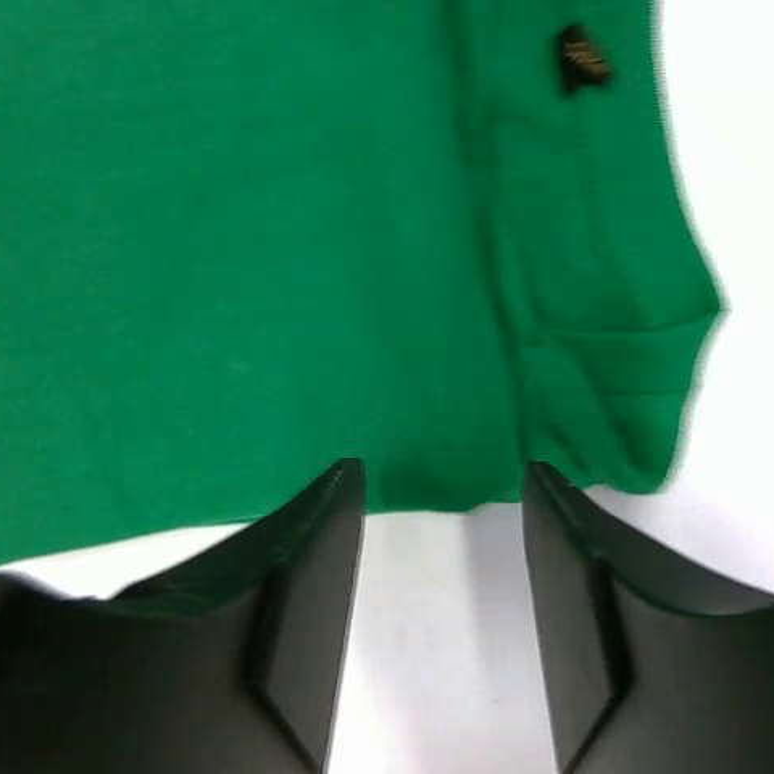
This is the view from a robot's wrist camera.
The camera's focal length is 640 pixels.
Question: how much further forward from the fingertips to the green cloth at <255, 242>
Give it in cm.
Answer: Approx. 7.0 centimetres.

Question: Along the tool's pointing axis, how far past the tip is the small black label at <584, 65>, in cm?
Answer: Approx. 9.4 centimetres.

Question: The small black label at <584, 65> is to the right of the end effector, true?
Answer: Yes.

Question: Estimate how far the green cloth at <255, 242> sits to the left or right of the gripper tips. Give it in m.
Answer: 0.055 metres to the left.

